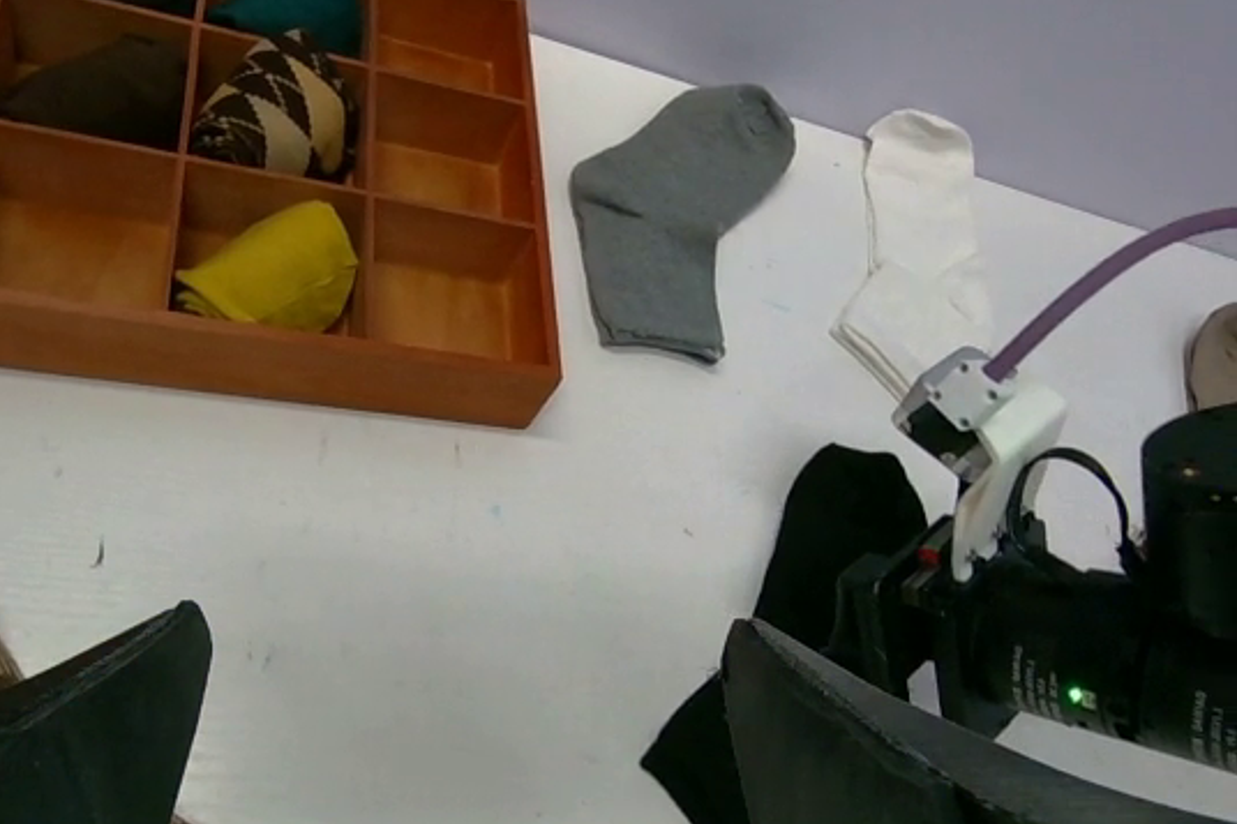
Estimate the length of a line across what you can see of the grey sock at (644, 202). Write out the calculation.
Actual span ~ 10.2 cm
Endpoints: (572, 177), (724, 230)
Span in the image = sqrt((724 - 572)**2 + (230 - 177)**2) = 161 px
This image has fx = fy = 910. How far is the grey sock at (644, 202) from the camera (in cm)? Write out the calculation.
Distance from the camera = focal length * actual span / span in the image = 910 * 10.2 / 161 = 57.7 cm
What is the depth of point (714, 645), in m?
0.444
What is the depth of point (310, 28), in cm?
45.0
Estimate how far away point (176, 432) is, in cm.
39.4
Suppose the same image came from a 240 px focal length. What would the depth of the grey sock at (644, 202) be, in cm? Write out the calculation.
Distance from the camera = focal length * actual span / span in the image = 240 * 10.2 / 161 = 15.2 cm
